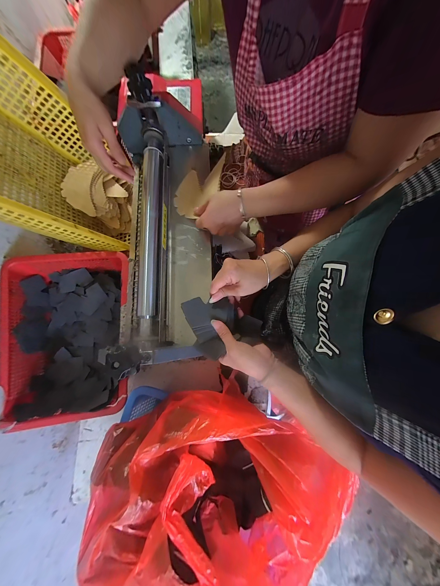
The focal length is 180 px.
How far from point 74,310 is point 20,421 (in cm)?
26.4

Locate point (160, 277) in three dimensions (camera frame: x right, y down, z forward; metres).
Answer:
(-0.126, -0.033, 0.393)

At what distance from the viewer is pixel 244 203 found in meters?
0.345

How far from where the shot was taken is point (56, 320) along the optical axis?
0.536 metres

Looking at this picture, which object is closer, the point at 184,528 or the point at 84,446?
the point at 184,528

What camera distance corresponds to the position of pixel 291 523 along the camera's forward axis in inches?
11.37

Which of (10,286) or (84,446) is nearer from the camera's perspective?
(10,286)

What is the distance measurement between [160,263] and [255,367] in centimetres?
27.7

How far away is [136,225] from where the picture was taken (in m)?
0.488

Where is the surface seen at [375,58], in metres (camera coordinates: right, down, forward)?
(0.187, -0.282, 0.222)

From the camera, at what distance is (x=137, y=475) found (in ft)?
0.942

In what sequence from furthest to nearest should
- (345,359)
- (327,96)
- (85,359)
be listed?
(85,359), (327,96), (345,359)

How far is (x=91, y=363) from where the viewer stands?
1.605 feet

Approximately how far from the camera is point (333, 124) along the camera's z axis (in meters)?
0.289

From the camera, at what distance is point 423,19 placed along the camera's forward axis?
0.628ft

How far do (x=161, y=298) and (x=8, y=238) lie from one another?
0.478 meters

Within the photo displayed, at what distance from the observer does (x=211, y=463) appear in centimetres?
39.7

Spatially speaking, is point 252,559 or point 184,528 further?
point 252,559

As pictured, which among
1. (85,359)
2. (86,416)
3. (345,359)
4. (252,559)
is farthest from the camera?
(85,359)

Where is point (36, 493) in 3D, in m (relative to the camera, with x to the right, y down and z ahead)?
(-0.472, 0.514, 0.475)

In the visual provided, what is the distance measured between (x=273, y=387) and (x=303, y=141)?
41.3 centimetres

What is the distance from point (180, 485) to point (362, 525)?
1930 mm

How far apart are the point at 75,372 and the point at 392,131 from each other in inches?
30.44
